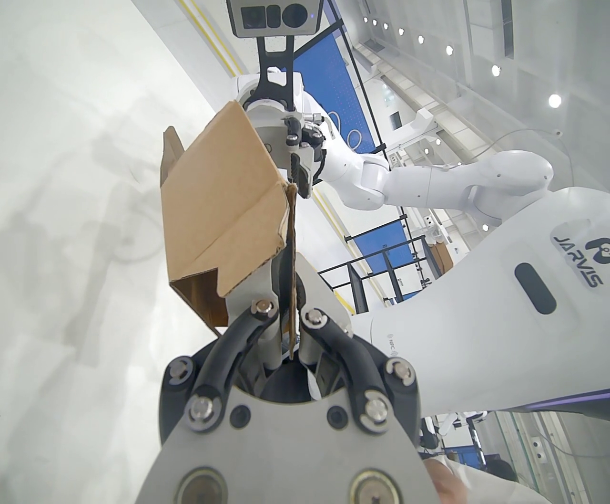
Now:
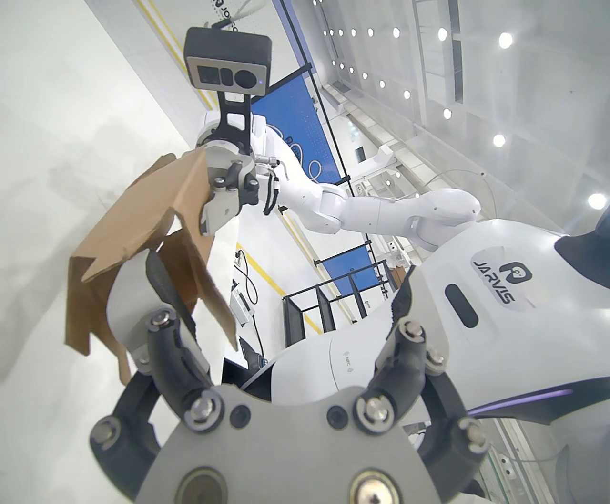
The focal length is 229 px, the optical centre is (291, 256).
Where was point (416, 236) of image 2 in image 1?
[474, 208]
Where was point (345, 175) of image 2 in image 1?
[380, 144]
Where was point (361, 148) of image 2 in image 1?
[397, 113]
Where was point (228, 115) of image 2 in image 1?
[269, 70]
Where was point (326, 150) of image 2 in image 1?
[359, 116]
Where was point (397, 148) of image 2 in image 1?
[437, 111]
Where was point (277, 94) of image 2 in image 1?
[307, 57]
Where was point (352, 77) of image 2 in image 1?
[387, 34]
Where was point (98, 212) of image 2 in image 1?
[138, 188]
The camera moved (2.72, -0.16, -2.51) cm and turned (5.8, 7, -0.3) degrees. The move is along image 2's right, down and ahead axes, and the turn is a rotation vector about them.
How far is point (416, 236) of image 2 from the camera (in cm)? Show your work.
Match in image 1: (474, 208)
Lens distortion: too large to triangulate
Depth ≈ 52.2 cm
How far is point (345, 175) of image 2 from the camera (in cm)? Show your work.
Match in image 1: (380, 144)
Lens distortion: small
Without the rotation = (380, 144) rotated by (-5.8, -7, 0.3) degrees = (347, 175)
Shift in x = 347 − 345 = 2 px, too small to triangulate
Depth ≈ 336.0 cm
